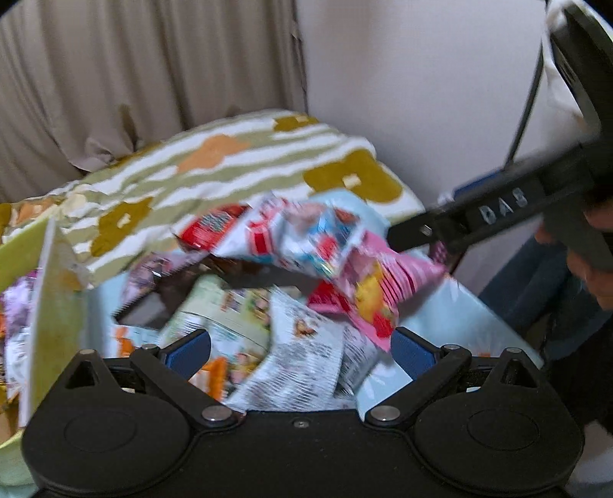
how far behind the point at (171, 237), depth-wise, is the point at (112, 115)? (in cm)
26.2 cm
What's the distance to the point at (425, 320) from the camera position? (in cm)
26.3 cm
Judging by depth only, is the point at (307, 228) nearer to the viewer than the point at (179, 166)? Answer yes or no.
yes
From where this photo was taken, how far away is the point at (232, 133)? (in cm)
101.7 cm
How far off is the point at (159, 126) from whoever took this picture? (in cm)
112.7 cm
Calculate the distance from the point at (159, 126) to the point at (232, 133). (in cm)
44.9 cm
